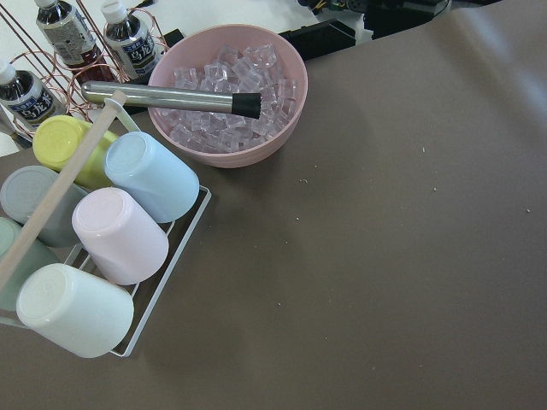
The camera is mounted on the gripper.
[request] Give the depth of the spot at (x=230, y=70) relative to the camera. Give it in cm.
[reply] 52.9 cm
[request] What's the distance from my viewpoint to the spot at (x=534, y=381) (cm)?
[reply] 42.1 cm
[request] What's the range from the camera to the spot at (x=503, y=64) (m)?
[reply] 0.576 m
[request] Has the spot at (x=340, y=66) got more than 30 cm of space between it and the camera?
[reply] yes
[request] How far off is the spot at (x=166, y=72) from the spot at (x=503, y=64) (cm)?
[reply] 48.0 cm
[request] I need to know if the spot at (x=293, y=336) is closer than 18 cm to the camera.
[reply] no
